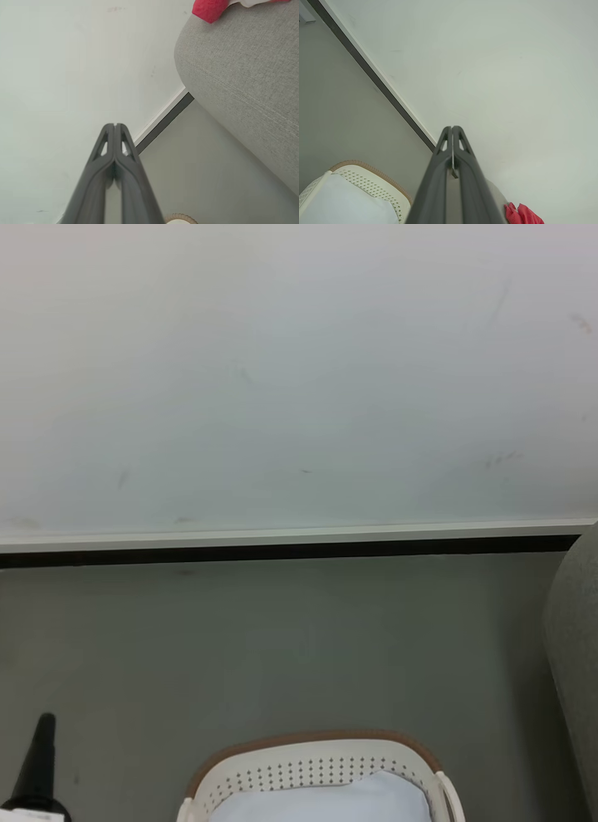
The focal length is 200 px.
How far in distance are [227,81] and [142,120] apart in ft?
1.712

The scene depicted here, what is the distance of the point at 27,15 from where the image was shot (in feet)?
1.669

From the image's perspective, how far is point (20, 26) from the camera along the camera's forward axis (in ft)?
1.686

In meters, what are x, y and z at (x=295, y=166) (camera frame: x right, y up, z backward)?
(0.138, -0.053, -0.209)

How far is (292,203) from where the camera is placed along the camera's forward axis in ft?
1.422

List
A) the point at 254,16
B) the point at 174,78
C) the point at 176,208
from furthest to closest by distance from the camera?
the point at 174,78, the point at 176,208, the point at 254,16

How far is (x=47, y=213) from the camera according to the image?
0.872 m

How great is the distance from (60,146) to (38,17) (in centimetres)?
45.0

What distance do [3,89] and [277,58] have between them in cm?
69.5

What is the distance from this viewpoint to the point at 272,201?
1.513ft

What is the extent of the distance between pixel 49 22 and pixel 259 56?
1.762ft

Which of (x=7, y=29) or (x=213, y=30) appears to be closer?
(x=213, y=30)

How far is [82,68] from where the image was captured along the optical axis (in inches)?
24.35

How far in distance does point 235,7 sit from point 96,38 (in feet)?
1.365

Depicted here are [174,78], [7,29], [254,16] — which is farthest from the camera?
[174,78]

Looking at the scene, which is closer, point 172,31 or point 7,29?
point 7,29

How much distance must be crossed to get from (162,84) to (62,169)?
20.72 inches

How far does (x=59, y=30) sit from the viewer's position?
0.550 m

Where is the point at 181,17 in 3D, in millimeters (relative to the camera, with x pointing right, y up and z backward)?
(95, 289, -639)

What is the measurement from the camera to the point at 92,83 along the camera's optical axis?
65.0 centimetres

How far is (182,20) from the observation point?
642 mm

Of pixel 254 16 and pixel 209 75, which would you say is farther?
pixel 209 75

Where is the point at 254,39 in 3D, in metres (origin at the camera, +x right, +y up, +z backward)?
(0.118, 0.083, -0.249)
